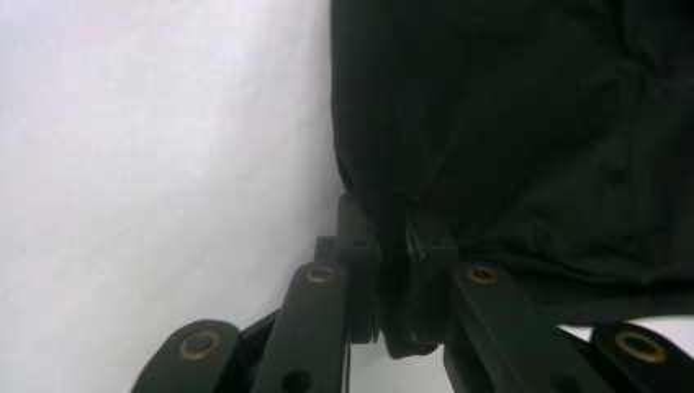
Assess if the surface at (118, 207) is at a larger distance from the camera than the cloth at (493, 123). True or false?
false
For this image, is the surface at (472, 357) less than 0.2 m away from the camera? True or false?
true
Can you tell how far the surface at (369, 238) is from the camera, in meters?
0.085
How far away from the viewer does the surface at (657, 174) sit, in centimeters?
16.6
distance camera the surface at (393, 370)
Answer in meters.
0.126
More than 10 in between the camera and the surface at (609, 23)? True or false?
false
